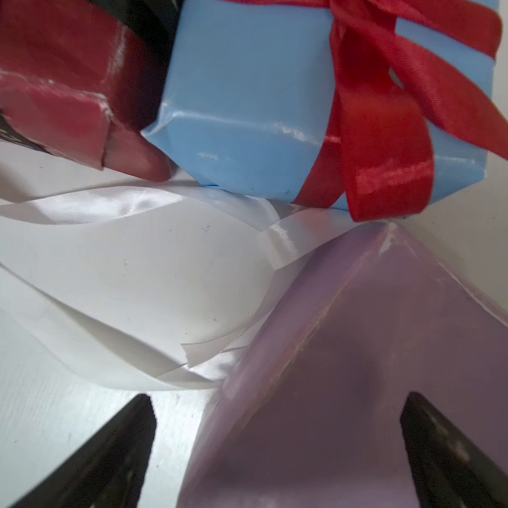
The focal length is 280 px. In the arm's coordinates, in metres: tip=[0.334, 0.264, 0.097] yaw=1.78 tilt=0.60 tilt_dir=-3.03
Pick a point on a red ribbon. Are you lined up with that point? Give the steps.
Red ribbon: pixel (376, 155)
Where the gripper would land if lowered vertically: (267, 352)
Error right in the picture ≈ 0.031 m
Error up in the picture ≈ 0.076 m
Picture right, in the arm's axes = (cos(yaw), sin(yaw)) = (cos(1.78), sin(1.78)) = (-0.208, 0.978)
Picture up, in the arm's axes = (-sin(yaw), cos(yaw)) = (-0.978, -0.208)
Move = error right × picture right + error up × picture up = 0.031 × (-0.208, 0.978) + 0.076 × (-0.978, -0.208) = (-0.081, 0.015) m
Target = tip + move = (0.334, 0.264) + (-0.081, 0.015) = (0.253, 0.279) m
Length of the move = √((-0.081)² + 0.015²) = 0.082 m
Lined up (within 0.02 m)? 0.082 ≥ 0.02, so no
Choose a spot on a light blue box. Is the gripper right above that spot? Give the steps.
Light blue box: pixel (244, 115)
Where the gripper would land if lowered vertically: (267, 352)
Error right in the picture ≈ -0.013 m
Error up in the picture ≈ 0.100 m
Picture right, in the arm's axes = (cos(yaw), sin(yaw)) = (cos(1.78), sin(1.78)) = (-0.208, 0.978)
Picture up, in the arm's axes = (-sin(yaw), cos(yaw)) = (-0.978, -0.208)
Move = error right × picture right + error up × picture up = -0.013 × (-0.208, 0.978) + 0.100 × (-0.978, -0.208) = (-0.095, -0.034) m
Target = tip + move = (0.334, 0.264) + (-0.095, -0.034) = (0.239, 0.230) m
Length of the move = √((-0.095)² + (-0.034)²) = 0.101 m
Lined up (within 0.02 m)? 0.101 ≥ 0.02, so no
